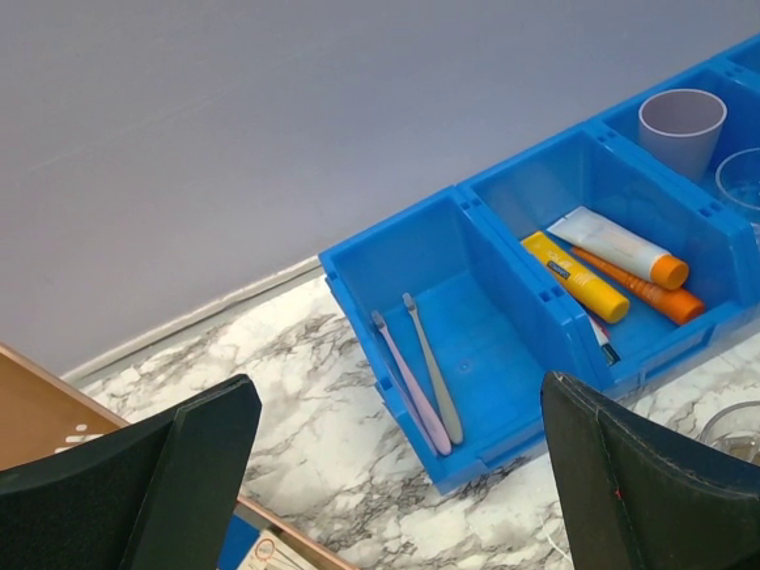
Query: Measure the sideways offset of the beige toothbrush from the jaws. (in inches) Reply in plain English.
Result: For the beige toothbrush: 1.3 inches to the right.
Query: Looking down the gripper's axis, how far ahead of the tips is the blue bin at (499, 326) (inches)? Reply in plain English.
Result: Roughly 9.9 inches.
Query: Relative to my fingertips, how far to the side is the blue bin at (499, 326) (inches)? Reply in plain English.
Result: It's 3.4 inches to the right.
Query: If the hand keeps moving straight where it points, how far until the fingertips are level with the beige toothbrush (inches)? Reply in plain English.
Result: 6.1 inches more.
